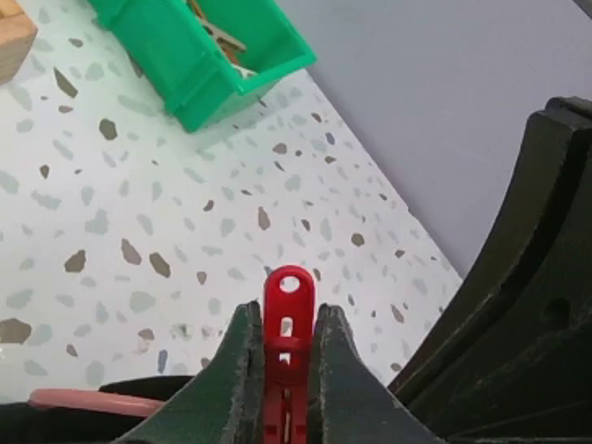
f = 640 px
**Are the camera and the point at (283, 352) separated by more than 7 centimeters?**
Yes.

**Has the point at (574, 379) got more than 30 centimeters of space between it and the camera?**
No.

**Roughly how far is the point at (352, 438) from the point at (329, 366) in the actual scene (cm)? A rough figure will do. Use a full sentence.**
A straight line from the point at (352, 438) to the point at (329, 366) would be 3 centimeters long.

**distance camera the point at (329, 366)
Answer in cm. A rough figure will do. Use a full sentence.**
The camera sees the point at (329, 366) at a depth of 10 centimeters.

**How far would I have to move to get from the point at (202, 168) to the point at (283, 352) in a straight line (cm)? A rough figure will do. Use a full sentence.**
The straight-line distance between the point at (202, 168) and the point at (283, 352) is 41 centimeters.

**I need to know which of the point at (352, 438) and the point at (202, 168) is farther from the camera. Use a full sentence.**
Between the point at (352, 438) and the point at (202, 168), the one lying at greater depth is the point at (202, 168).

